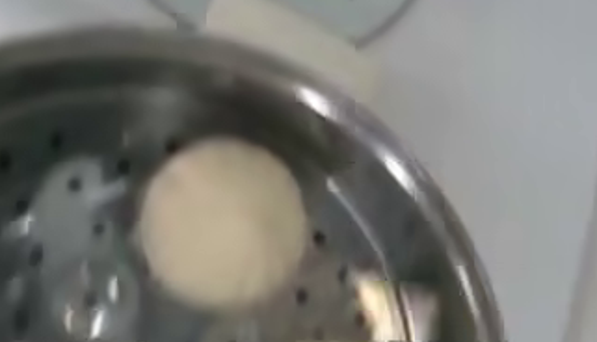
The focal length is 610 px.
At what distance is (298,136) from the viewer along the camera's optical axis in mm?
275

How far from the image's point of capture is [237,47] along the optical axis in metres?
0.233

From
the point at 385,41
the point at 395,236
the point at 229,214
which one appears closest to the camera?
the point at 229,214

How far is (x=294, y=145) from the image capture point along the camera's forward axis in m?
0.284

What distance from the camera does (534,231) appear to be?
524 millimetres

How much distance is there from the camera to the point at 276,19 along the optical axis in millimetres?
264

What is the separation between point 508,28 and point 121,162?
385 millimetres

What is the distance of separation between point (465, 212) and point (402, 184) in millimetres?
271

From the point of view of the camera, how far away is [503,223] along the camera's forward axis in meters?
0.515

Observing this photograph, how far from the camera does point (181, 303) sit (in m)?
0.280

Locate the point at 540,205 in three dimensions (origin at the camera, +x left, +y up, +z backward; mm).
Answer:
(-200, -30, -530)

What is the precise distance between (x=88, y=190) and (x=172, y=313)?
0.069 m

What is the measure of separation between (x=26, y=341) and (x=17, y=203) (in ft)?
0.201

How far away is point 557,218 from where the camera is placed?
53.3 cm

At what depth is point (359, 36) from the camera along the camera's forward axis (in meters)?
0.497

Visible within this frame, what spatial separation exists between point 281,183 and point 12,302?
131mm

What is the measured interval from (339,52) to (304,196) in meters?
0.071

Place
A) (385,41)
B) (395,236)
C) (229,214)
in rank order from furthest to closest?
(385,41) > (395,236) > (229,214)

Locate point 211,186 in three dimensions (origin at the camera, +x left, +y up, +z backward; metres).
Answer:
(0.037, -0.007, -0.256)

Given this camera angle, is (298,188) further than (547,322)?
No

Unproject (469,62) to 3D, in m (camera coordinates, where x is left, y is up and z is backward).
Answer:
(-0.139, 0.088, -0.527)

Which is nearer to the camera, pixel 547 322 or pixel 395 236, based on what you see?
pixel 395 236

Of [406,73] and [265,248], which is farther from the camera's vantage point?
[406,73]
